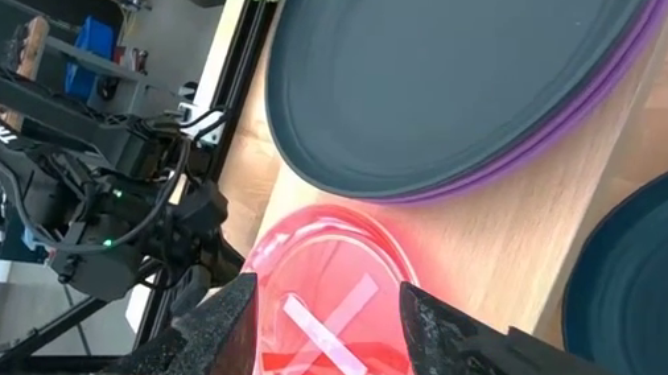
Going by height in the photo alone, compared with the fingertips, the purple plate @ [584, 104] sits higher.
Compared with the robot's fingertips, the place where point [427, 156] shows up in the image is higher.
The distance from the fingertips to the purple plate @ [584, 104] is 12 centimeters.
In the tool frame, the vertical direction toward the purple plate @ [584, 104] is up.
